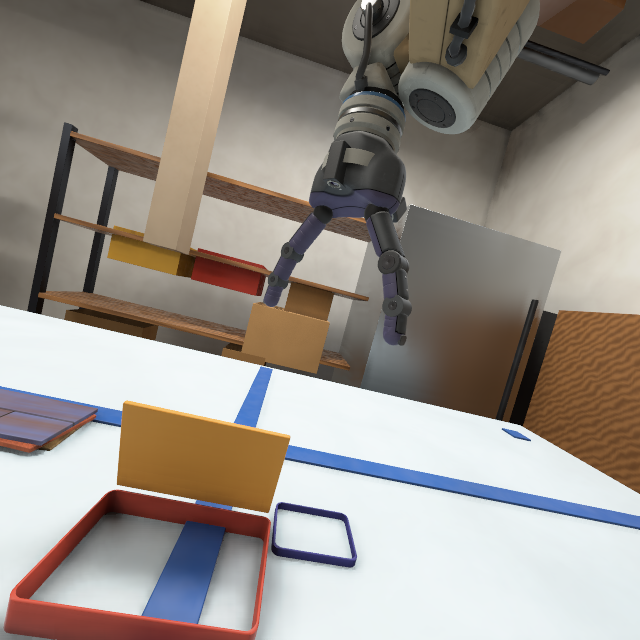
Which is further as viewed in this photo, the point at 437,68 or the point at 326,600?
the point at 326,600

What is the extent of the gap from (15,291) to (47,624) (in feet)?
13.544

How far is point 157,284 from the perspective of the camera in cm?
314.1

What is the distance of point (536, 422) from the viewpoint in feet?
5.758

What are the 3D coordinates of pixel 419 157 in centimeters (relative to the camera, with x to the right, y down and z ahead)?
(113.3, -185.1, 327.3)

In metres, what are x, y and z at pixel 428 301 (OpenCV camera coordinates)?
(0.648, -0.111, 1.717)

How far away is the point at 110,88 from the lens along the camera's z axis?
293.9cm

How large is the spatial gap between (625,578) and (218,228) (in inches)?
135.20

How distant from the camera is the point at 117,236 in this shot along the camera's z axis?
1.901 m

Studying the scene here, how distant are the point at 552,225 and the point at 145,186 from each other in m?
3.919

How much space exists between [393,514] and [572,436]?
1644 mm

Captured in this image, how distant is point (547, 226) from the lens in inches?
97.90

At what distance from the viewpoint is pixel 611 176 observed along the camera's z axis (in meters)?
2.042

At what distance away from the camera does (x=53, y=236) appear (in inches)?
72.72

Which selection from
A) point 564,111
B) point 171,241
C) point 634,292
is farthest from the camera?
point 564,111

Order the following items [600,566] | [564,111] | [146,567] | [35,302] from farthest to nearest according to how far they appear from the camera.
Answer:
[564,111], [35,302], [600,566], [146,567]

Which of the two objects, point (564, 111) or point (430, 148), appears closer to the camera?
point (564, 111)

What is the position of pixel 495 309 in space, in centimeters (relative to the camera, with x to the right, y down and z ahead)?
(107.4, -6.4, 175.8)

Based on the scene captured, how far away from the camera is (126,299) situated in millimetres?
3126

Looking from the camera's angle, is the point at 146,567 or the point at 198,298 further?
the point at 198,298

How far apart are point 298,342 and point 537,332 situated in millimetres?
1636

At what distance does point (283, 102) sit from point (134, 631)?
3872 millimetres

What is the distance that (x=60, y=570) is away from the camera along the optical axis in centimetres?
27.5
